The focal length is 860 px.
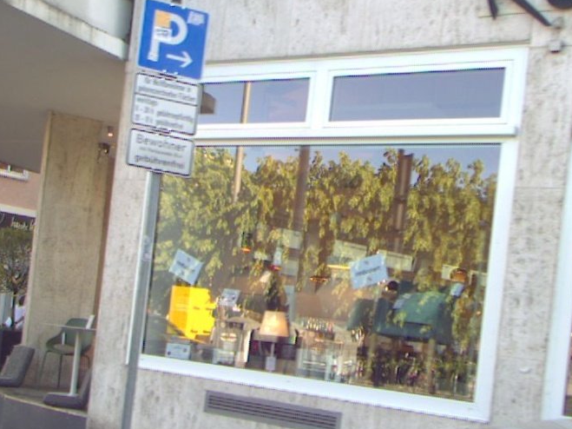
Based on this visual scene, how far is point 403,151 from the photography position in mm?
6937

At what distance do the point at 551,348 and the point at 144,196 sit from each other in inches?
147

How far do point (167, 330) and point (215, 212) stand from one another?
4.54 feet

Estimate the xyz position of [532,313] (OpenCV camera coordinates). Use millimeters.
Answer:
(1699, 671, 5963)

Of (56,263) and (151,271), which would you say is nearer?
(151,271)

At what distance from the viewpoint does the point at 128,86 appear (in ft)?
15.7

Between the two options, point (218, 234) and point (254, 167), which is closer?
point (218, 234)

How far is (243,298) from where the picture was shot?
7.63 m

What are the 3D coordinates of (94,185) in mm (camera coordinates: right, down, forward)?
(-2349, -334, 10465)

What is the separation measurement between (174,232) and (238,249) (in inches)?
47.1

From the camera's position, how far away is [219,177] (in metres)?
8.79

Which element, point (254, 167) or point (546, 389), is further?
point (254, 167)

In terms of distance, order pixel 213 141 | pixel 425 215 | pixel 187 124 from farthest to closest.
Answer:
pixel 425 215, pixel 213 141, pixel 187 124

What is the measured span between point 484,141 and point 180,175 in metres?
2.38

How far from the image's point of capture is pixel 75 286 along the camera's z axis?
1029cm

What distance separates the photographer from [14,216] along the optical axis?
25362 millimetres

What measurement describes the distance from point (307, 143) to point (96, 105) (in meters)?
3.58

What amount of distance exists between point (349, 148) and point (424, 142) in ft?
2.01

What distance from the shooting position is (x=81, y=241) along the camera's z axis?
34.0ft

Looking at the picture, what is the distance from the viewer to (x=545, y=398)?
5.82 metres

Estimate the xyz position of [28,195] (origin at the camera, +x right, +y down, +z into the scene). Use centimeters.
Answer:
(-778, -51, 2577)

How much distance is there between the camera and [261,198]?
9.46 meters

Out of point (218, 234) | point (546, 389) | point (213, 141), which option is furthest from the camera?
point (218, 234)
